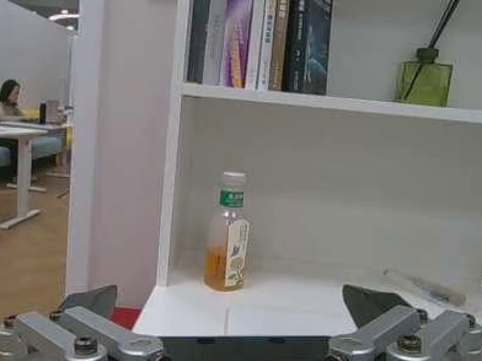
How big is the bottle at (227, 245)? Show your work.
Real size ≈ 19.9 cm
Edge pixels: (222, 291), (235, 172)
Size in the image = √((235 - 222)² + (291 - 172)²) = 120 px
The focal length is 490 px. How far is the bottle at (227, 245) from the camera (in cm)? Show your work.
Depth = focal length × real size / size in the image = 490 × 19.9 / 120 = 81.3 cm
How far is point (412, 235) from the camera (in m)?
0.98
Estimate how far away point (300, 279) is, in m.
0.91
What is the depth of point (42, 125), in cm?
485.1
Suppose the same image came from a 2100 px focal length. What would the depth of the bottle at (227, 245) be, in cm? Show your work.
Depth = focal length × real size / size in the image = 2100 × 19.9 / 120 = 348.2 cm
